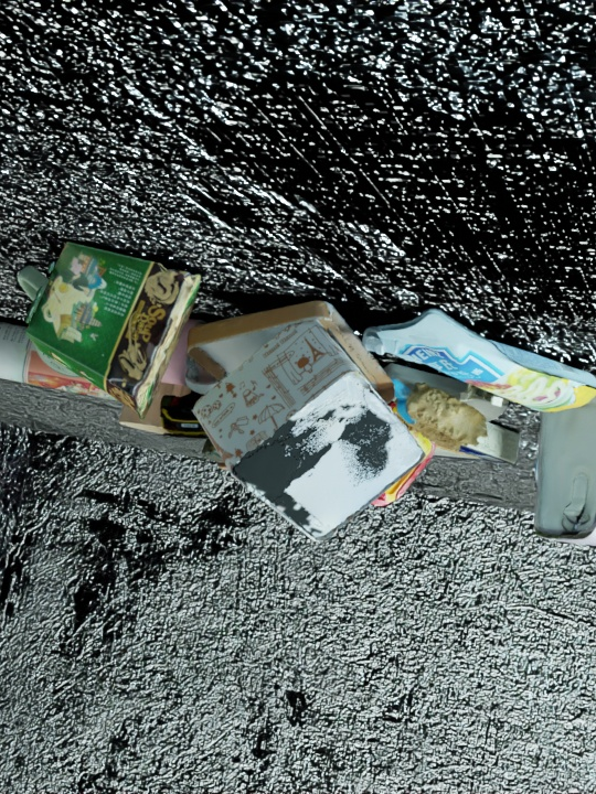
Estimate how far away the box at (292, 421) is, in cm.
86.7
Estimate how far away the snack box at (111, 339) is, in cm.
79.7
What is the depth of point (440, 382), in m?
1.028
